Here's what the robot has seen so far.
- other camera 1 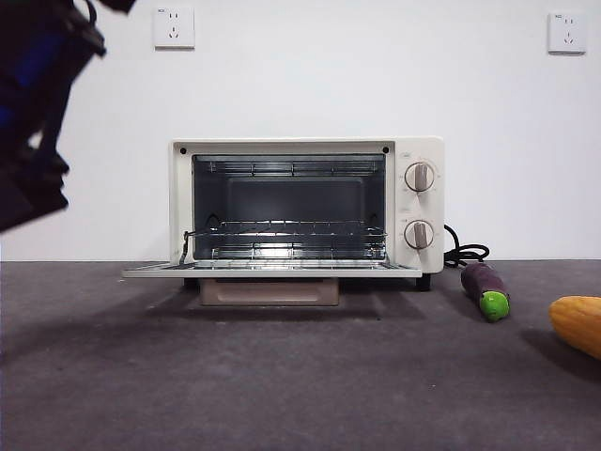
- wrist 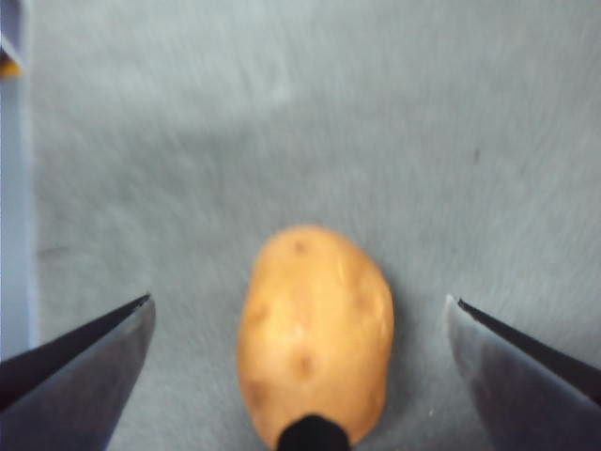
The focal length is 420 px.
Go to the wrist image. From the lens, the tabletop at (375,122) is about 0.260 m away.
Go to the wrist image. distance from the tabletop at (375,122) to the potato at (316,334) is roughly 0.154 m
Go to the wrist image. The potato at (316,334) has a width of 0.061 m.
